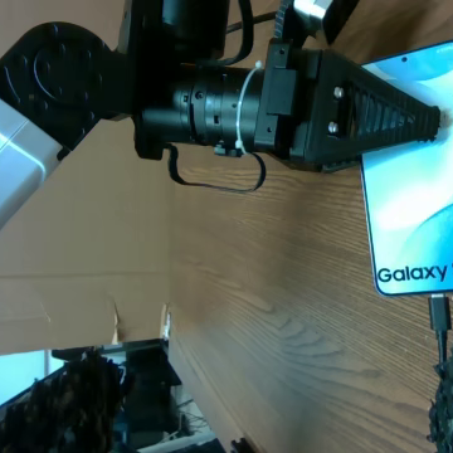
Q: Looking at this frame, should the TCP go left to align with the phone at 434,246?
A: No
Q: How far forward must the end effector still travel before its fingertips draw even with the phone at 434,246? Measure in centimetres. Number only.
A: 15.8
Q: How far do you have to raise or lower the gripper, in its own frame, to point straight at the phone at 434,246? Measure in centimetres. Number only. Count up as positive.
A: -4.8
